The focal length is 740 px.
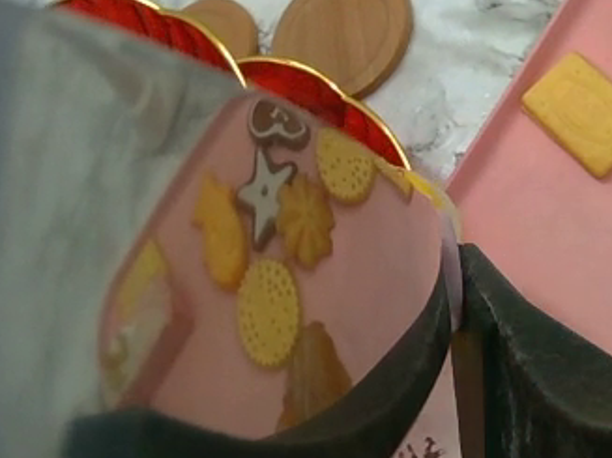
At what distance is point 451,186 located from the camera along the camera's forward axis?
344 mm

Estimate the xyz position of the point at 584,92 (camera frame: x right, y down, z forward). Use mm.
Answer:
(127, -62, 319)

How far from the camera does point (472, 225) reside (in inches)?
13.44

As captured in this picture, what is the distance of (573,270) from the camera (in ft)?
1.021

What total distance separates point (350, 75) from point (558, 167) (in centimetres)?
13.1

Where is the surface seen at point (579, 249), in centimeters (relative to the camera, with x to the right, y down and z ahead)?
(11.9, 0.9, 31.2)

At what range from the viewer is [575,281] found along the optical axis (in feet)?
1.016

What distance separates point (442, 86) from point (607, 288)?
0.135m

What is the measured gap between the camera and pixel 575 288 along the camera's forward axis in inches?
12.17

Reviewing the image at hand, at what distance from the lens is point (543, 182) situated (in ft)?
1.074

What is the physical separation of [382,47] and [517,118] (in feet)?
0.300

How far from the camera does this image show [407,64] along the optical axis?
15.31 inches

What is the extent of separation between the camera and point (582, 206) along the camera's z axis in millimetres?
315

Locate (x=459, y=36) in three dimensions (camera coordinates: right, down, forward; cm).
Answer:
(8.1, -10.2, 37.5)

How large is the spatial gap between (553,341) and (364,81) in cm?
31.6

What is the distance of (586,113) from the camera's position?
1.037ft
